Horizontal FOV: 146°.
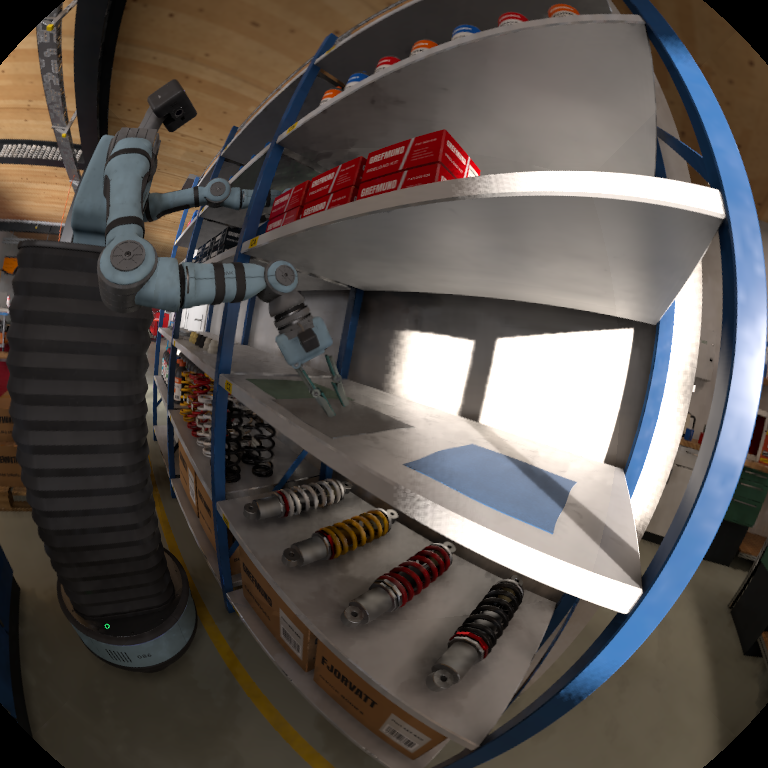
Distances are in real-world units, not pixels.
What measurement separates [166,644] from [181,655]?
0.359ft

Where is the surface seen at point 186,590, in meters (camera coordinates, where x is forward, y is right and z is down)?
(0.651, -0.629, 0.657)

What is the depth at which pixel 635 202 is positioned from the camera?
0.510 ft

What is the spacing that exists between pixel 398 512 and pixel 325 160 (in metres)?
1.10

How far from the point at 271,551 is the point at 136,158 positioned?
840 millimetres

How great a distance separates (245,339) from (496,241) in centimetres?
155.6

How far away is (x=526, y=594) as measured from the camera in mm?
568

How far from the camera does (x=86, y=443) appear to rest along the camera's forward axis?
39.0cm

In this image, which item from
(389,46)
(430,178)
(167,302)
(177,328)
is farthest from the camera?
(177,328)

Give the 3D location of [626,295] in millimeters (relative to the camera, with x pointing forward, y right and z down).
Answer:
(364, 396, -144)

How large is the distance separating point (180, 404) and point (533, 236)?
1.61 metres

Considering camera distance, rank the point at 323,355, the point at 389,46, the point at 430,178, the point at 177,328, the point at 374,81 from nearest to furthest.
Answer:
the point at 430,178
the point at 374,81
the point at 389,46
the point at 323,355
the point at 177,328

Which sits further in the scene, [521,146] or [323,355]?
[323,355]

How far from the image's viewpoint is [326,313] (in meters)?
1.16

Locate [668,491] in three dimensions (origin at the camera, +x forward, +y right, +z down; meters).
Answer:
(1.503, 2.242, 0.847)

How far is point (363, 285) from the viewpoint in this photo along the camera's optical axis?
0.90 m

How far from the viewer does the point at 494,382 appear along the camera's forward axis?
2.348 feet

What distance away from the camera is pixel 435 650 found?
1.325ft

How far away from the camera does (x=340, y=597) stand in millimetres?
519

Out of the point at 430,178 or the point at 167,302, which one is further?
the point at 430,178

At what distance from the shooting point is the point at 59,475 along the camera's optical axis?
0.34 metres

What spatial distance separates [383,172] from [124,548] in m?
0.98

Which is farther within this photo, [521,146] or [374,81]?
[521,146]
